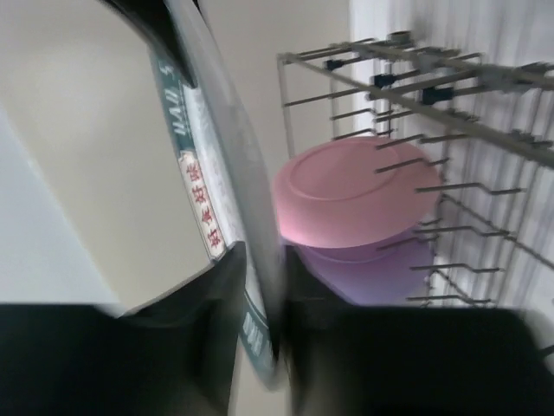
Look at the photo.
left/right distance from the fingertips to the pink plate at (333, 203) Right 5.8 cm.
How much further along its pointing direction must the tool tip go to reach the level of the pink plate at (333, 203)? 12.9 cm.
